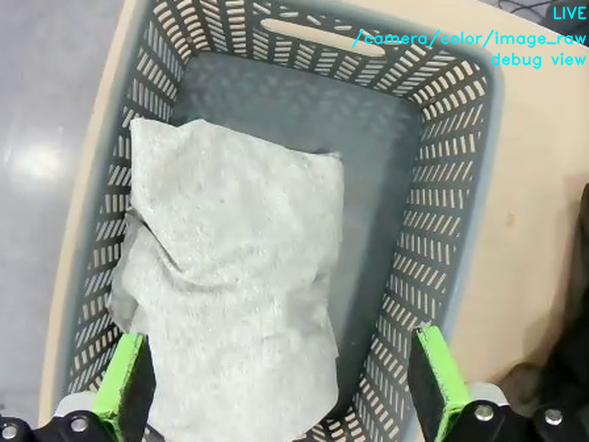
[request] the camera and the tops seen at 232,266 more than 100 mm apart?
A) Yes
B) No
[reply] A
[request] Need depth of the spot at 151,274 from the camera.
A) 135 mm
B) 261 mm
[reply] B
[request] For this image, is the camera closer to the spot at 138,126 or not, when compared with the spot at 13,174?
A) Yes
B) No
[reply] A
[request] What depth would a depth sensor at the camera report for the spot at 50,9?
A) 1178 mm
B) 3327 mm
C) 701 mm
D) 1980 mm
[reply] A
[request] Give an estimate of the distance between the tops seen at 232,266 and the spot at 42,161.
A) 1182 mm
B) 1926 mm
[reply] A
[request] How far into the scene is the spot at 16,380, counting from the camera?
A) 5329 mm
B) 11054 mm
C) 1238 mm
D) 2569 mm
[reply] C
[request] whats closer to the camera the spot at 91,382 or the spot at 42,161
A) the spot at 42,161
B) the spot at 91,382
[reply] B
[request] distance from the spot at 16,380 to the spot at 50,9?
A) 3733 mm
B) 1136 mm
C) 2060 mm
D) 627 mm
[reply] B
